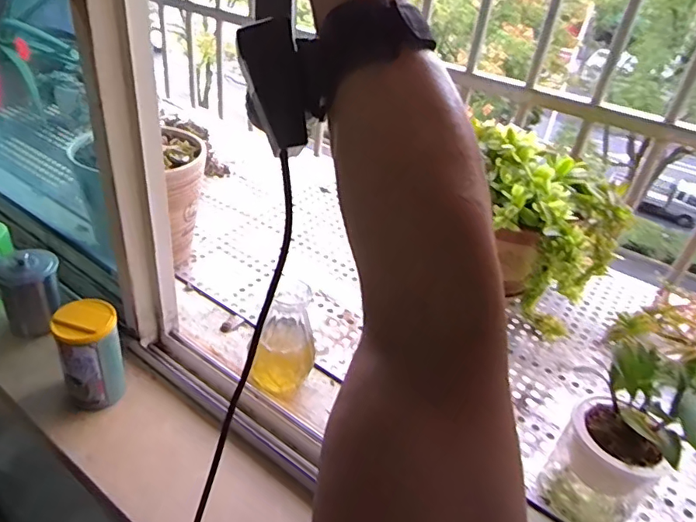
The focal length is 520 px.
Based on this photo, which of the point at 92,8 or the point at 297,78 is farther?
the point at 92,8

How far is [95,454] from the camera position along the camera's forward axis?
542 mm

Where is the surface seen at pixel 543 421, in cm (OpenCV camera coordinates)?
(26.9, 22.2, 74.4)

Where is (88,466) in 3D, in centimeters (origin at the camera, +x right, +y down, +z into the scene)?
(-27.5, 21.7, 53.0)

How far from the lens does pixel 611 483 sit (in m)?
0.607

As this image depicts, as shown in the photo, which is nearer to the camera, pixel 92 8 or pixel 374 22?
pixel 374 22

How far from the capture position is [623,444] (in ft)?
1.838

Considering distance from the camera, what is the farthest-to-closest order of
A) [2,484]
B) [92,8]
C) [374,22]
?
[2,484], [92,8], [374,22]

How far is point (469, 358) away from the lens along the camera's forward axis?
0.717 ft

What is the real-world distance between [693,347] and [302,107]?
34.17 inches

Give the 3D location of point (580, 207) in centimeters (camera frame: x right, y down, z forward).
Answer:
(36.6, -8.6, 85.3)

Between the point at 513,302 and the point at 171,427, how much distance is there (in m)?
0.634

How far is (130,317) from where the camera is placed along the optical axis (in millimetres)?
650

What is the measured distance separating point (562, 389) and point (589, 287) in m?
0.328

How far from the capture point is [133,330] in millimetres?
665

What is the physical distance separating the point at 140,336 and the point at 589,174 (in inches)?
28.55

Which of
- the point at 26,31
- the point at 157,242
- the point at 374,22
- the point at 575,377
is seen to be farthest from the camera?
the point at 26,31

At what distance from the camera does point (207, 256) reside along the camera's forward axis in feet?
3.098

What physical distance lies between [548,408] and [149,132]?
25.40 inches

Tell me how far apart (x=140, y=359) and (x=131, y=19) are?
0.404m

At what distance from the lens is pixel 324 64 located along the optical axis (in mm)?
271

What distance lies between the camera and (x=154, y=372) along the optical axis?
641mm

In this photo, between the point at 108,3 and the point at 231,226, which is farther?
the point at 231,226
